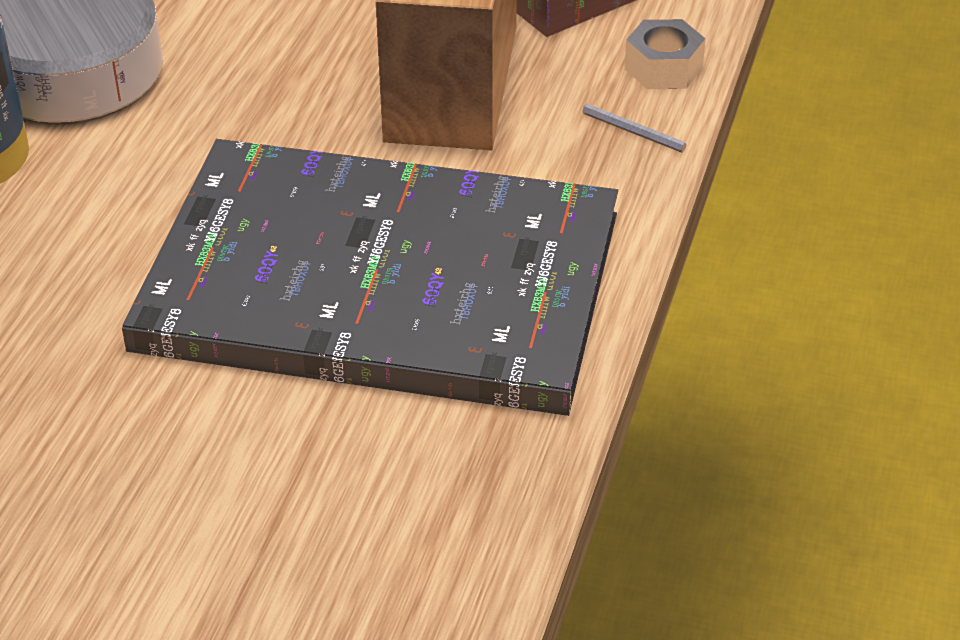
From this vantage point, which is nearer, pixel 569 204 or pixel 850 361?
pixel 569 204

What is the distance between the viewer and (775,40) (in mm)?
2303

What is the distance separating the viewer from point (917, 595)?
65.88 inches

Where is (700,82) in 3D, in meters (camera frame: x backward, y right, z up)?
(-0.868, 0.103, 0.111)

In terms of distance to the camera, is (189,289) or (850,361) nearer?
(189,289)

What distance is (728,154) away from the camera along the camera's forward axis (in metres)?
2.14

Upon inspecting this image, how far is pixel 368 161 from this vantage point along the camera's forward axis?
0.80 m

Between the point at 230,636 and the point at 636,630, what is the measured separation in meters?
1.05

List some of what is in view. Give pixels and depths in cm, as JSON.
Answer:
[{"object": "nut", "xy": [664, 54], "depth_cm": 85.5}, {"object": "book", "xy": [380, 275], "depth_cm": 75.0}]

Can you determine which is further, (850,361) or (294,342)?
(850,361)

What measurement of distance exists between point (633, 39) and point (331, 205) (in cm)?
17.7

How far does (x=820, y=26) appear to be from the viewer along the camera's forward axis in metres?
2.32

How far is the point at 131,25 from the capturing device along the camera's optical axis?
0.84 m

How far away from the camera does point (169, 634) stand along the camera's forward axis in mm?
638

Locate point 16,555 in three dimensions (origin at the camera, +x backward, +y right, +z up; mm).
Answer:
(-663, -165, -84)

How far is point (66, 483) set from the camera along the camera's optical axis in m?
0.69

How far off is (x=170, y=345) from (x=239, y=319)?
0.03 metres

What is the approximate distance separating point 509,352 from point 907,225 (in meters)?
1.41
